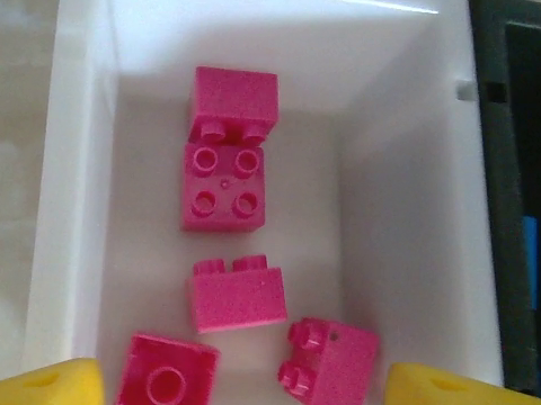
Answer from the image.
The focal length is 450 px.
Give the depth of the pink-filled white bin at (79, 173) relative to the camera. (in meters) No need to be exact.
Close to 0.10 meters.
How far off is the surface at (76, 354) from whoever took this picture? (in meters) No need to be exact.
The camera is 0.10 meters from the surface at (76, 354).
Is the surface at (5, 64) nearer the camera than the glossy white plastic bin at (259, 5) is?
No
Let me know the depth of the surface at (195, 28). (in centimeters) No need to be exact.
The surface at (195, 28) sits about 15 centimeters away.
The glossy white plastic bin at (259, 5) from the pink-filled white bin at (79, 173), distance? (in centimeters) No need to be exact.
They're about 8 centimeters apart.
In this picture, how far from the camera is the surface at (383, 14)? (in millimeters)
I'd estimate 143 millimeters.
